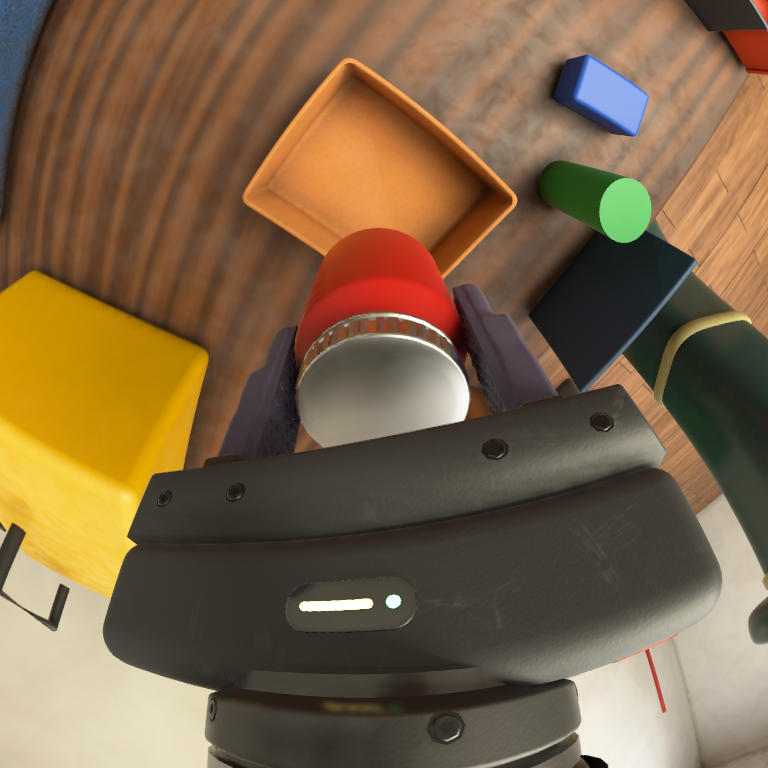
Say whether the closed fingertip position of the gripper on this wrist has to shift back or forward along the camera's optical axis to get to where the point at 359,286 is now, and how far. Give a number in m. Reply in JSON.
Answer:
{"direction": "back", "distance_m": 0.037}

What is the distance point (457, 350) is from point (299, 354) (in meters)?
0.056

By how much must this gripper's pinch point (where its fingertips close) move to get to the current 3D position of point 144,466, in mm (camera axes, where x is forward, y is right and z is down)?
(146, -235, 107)

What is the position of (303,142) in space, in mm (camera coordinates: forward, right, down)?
(306, -83, -248)

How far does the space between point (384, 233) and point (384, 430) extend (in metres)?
0.094

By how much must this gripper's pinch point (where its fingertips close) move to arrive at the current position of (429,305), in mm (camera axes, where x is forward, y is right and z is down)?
(-35, 17, -1)

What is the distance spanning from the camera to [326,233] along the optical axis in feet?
1.150

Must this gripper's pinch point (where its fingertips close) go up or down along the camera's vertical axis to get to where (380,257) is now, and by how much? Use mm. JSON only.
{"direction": "up", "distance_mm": 23}

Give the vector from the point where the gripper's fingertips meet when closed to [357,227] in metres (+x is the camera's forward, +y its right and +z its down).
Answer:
(0.219, -0.027, -0.147)

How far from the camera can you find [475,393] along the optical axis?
505 mm

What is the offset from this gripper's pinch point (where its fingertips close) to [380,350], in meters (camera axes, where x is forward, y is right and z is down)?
(-0.051, 0.001, 0.016)

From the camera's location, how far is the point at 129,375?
34.9 cm

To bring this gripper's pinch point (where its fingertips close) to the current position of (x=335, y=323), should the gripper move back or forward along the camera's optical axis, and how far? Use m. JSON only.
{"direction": "back", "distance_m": 0.043}

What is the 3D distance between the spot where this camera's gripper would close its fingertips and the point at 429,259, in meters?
0.039

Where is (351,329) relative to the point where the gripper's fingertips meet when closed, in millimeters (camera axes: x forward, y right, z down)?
(-51, -7, 10)

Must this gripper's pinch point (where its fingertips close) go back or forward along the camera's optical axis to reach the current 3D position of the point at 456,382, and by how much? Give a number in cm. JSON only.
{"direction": "back", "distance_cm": 4.3}

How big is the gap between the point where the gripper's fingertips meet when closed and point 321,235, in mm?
231

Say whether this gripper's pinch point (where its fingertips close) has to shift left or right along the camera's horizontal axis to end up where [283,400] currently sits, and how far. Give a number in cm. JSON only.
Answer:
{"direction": "left", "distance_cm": 3.1}

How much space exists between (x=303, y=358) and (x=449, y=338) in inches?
2.02

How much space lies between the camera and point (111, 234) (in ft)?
1.135
